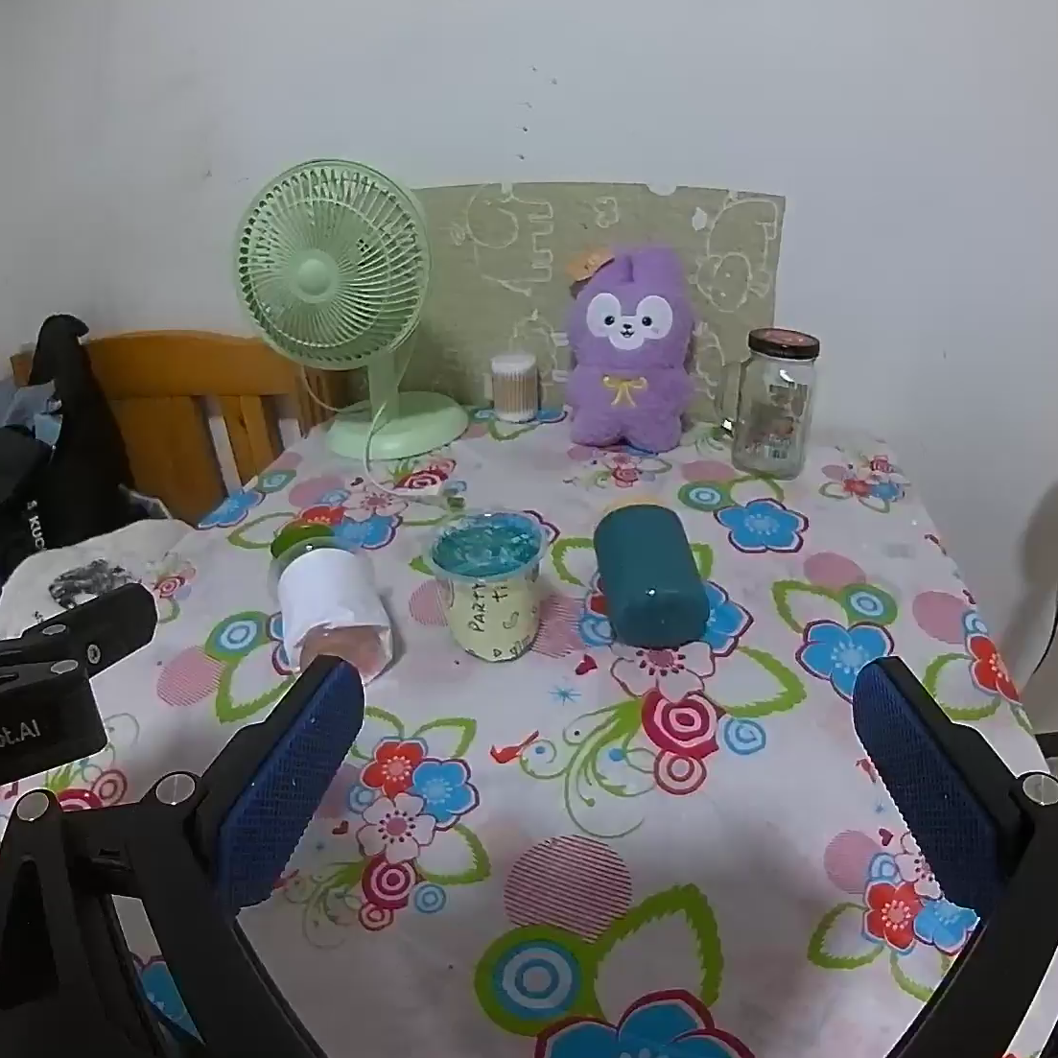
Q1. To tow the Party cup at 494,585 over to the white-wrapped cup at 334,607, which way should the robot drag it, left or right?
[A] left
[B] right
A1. A

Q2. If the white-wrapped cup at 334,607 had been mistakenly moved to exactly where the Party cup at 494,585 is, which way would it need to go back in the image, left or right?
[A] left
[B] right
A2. A

